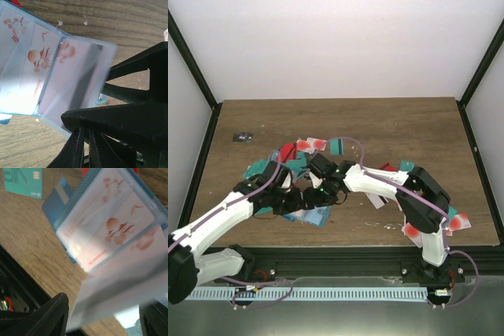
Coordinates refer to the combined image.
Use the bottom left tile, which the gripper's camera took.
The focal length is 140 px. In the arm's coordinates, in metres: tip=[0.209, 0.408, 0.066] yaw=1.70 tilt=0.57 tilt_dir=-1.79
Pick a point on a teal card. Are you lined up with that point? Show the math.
Teal card: at (23, 180)
Going straight down, the gripper lands at: (129, 276)
Gap right in the image ≈ -0.151 m
Gap up in the image ≈ 0.105 m
Image right, in the arm's axes = (cos(yaw), sin(yaw)) = (cos(1.70), sin(1.70)) = (-0.129, 0.992)
Image up, in the arm's axes = (-sin(yaw), cos(yaw)) = (-0.992, -0.129)
Move = gap right × image right + gap up × image up = -0.151 × (-0.129, 0.992) + 0.105 × (-0.992, -0.129) = (-0.085, -0.163) m
Goal = tip + move = (0.209, 0.408) + (-0.085, -0.163) = (0.124, 0.245) m
Length of the move = √((-0.085)² + (-0.163)²) = 0.184 m
Lined up (within 0.02 m)? 0.184 ≥ 0.02, so no
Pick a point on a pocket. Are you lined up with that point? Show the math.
Pocket: at (109, 234)
Going straight down, the gripper lands at: (129, 276)
Gap right in the image ≈ -0.016 m
Gap up in the image ≈ 0.042 m
Image right, in the arm's axes = (cos(yaw), sin(yaw)) = (cos(1.70), sin(1.70)) = (-0.129, 0.992)
Image up, in the arm's axes = (-sin(yaw), cos(yaw)) = (-0.992, -0.129)
Move = gap right × image right + gap up × image up = -0.016 × (-0.129, 0.992) + 0.042 × (-0.992, -0.129) = (-0.040, -0.021) m
Goal = tip + move = (0.209, 0.408) + (-0.040, -0.021) = (0.169, 0.387) m
Length of the move = √((-0.040)² + (-0.021)²) = 0.045 m
Lined up (within 0.02 m)? 0.045 ≥ 0.02, so no
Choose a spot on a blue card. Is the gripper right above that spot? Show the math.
Blue card: at (58, 201)
Going straight down, the gripper lands at: (129, 276)
Gap right in the image ≈ -0.088 m
Gap up in the image ≈ 0.075 m
Image right, in the arm's axes = (cos(yaw), sin(yaw)) = (cos(1.70), sin(1.70)) = (-0.129, 0.992)
Image up, in the arm's axes = (-sin(yaw), cos(yaw)) = (-0.992, -0.129)
Move = gap right × image right + gap up × image up = -0.088 × (-0.129, 0.992) + 0.075 × (-0.992, -0.129) = (-0.063, -0.097) m
Goal = tip + move = (0.209, 0.408) + (-0.063, -0.097) = (0.146, 0.311) m
Length of the move = √((-0.063)² + (-0.097)²) = 0.116 m
Lined up (within 0.02 m)? 0.116 ≥ 0.02, so no
